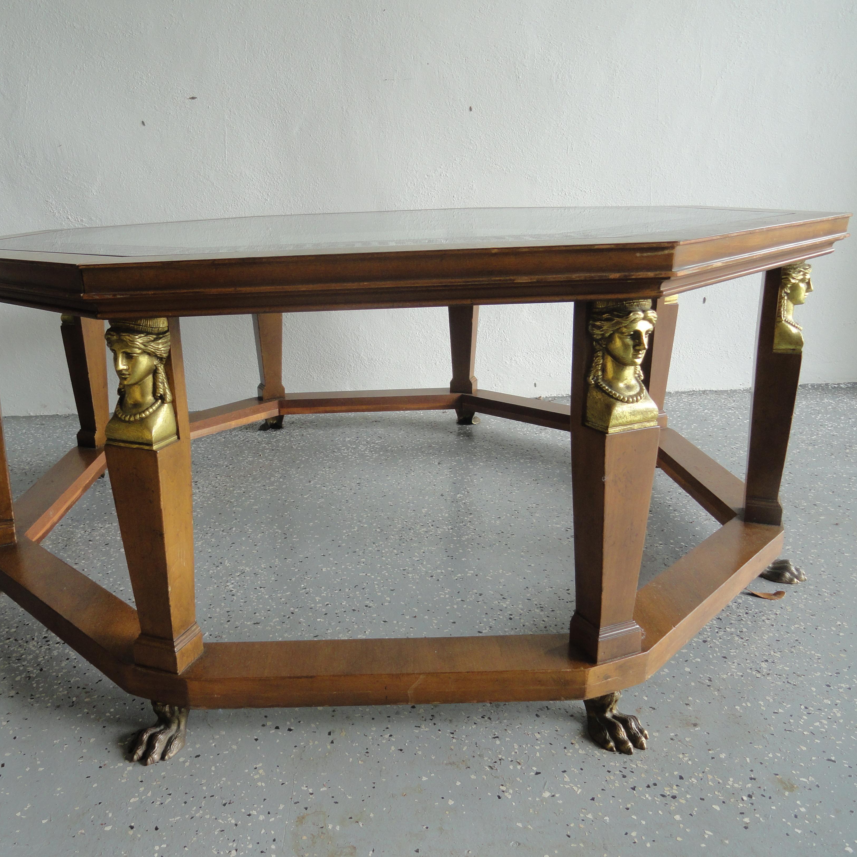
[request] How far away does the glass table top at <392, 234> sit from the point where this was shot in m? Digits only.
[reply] 0.942
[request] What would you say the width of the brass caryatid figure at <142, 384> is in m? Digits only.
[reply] 0.047
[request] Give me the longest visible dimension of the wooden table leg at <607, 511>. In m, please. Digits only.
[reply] 0.353
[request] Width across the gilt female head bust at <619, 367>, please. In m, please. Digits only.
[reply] 0.044
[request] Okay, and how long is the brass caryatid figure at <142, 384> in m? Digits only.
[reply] 0.121
